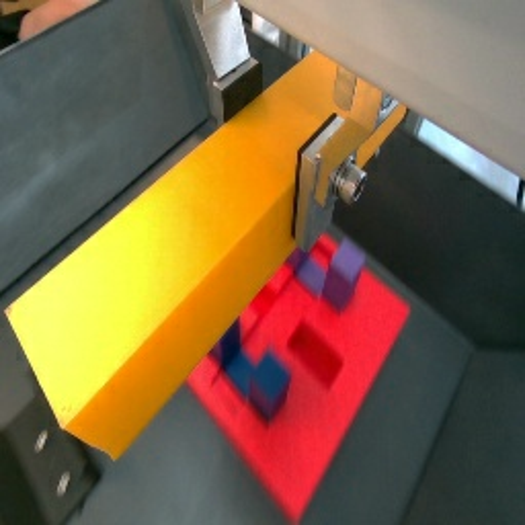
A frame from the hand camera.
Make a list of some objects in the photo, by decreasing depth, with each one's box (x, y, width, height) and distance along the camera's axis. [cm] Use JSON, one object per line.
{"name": "purple block", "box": [297, 258, 29, 39], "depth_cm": 42.9}
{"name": "purple block", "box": [287, 248, 21, 23], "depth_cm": 41.4}
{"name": "red board with slots", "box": [189, 265, 221, 256], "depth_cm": 38.5}
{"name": "blue block", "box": [224, 351, 30, 47], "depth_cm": 37.5}
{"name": "purple block", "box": [322, 240, 43, 72], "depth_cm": 36.0}
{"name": "blue block", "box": [211, 320, 31, 47], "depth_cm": 35.1}
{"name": "blue block", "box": [248, 351, 43, 69], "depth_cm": 30.5}

